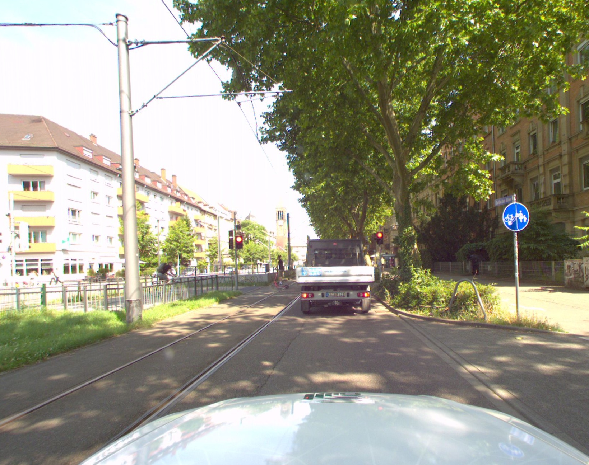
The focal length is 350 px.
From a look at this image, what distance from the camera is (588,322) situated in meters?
6.62

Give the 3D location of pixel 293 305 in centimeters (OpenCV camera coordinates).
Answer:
(2, 255, 1205)

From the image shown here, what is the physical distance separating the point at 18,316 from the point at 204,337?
20.9ft

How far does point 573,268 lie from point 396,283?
6.48 meters

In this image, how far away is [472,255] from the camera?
78.5 ft

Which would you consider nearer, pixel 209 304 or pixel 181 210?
pixel 209 304

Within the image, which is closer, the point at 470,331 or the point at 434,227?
the point at 470,331

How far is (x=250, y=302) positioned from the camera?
14.0 metres

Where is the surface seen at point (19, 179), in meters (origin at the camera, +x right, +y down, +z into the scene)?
(-30.50, -5.57, 42.87)

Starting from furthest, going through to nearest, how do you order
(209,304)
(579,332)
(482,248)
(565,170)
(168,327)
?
(482,248) > (565,170) > (209,304) > (168,327) > (579,332)

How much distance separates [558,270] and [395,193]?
8130 millimetres

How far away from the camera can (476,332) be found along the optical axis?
6351 mm

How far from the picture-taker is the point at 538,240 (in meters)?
15.4

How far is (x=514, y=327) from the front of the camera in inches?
250

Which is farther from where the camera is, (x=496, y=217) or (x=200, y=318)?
(x=496, y=217)

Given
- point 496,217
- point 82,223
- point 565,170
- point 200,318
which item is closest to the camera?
point 200,318

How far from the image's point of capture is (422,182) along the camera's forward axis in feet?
50.9

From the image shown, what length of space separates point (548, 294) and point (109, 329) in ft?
42.3

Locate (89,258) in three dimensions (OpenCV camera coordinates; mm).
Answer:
(-26080, 3503, 47599)

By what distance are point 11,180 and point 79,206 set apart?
6690 millimetres

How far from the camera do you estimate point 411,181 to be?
1402 cm

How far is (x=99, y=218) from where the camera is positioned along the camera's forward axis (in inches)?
1979

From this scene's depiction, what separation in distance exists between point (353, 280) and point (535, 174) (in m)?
23.0
